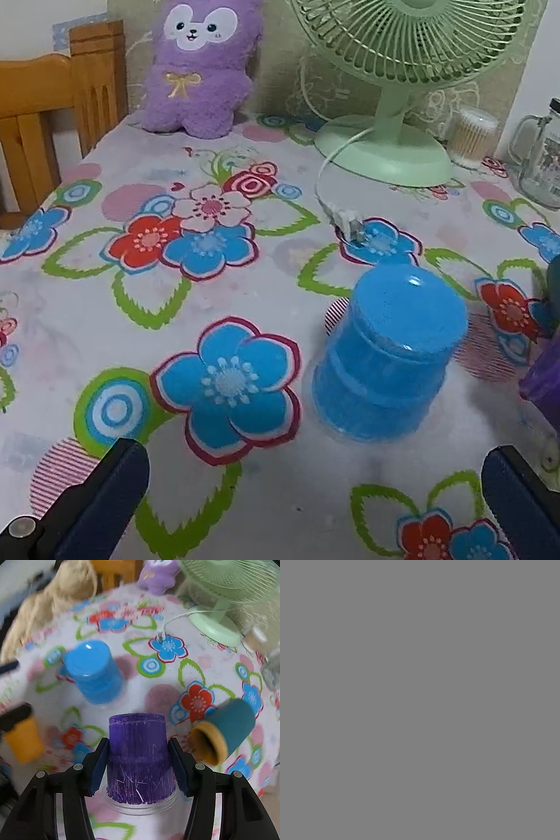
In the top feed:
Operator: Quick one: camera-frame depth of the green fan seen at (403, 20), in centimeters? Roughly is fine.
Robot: About 26 centimeters.
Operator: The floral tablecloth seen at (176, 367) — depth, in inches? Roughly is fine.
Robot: About 9 inches.
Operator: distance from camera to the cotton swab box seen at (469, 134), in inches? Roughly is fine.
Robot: About 18 inches.
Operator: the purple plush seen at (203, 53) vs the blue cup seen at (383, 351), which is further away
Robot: The purple plush.
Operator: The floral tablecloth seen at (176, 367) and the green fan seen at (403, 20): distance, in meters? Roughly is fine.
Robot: About 0.32 meters.
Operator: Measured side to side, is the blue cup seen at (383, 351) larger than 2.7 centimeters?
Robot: Yes.
